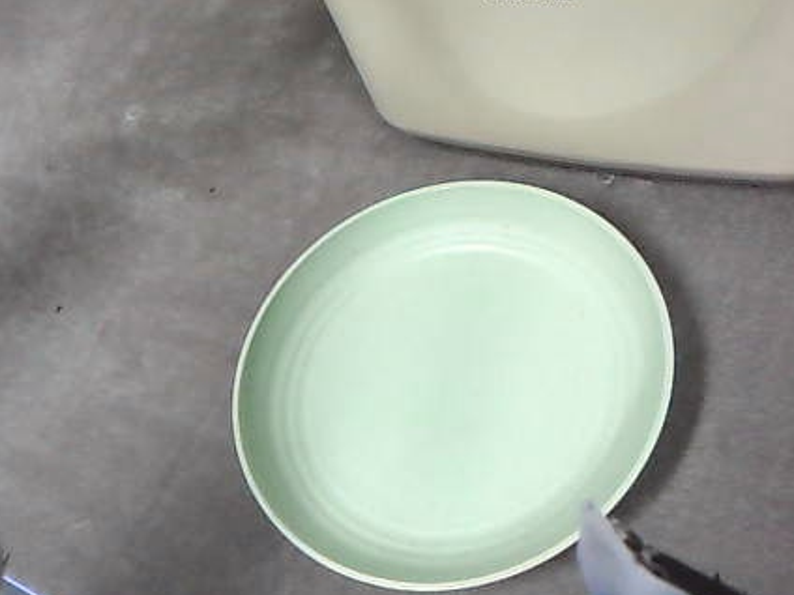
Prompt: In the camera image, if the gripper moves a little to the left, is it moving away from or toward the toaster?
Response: away from

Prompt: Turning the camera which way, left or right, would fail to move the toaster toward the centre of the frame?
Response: left

